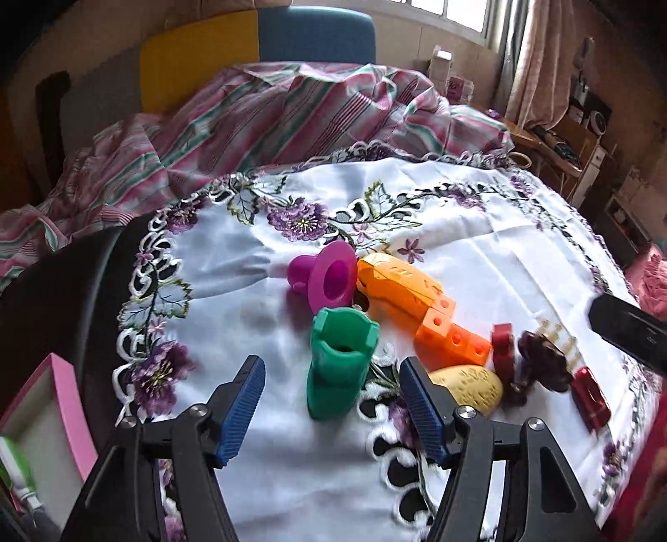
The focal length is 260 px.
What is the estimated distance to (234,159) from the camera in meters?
0.418

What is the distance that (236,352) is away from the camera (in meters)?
0.171

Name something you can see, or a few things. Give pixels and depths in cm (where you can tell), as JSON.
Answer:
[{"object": "pink box", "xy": [63, 400]}, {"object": "desk", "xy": [480, 259], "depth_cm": 24.6}, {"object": "green cup", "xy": [340, 363], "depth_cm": 12.7}]

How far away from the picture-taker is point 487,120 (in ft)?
1.255

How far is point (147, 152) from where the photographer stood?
36.5 centimetres

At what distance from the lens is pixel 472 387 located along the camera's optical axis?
14.1 cm

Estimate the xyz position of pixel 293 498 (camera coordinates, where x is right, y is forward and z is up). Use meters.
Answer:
(-0.023, 0.116, -0.125)

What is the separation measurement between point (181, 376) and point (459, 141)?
544 millimetres

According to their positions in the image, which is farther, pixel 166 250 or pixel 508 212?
pixel 508 212

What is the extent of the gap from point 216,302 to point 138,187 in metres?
0.372

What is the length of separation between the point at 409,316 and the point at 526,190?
16.75 inches

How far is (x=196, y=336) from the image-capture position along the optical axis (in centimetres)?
17.5

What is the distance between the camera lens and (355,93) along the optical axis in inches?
13.65

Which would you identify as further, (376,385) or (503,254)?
(503,254)

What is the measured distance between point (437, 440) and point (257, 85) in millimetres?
631

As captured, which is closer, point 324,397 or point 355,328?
point 355,328

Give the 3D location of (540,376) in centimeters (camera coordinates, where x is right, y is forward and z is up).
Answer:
(16.1, 14.1, -6.6)

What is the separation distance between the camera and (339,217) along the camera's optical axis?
0.264 m
